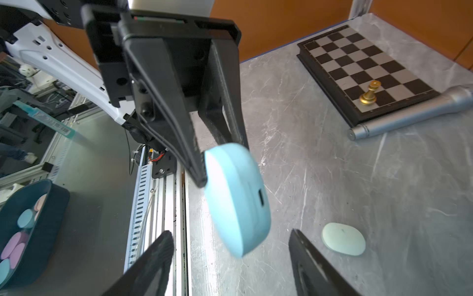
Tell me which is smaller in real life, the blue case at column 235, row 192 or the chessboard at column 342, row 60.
blue case
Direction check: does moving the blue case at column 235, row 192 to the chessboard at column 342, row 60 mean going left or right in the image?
right
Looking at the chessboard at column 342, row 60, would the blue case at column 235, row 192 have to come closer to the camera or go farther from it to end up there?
farther
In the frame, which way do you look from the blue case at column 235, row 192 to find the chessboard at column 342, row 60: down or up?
up
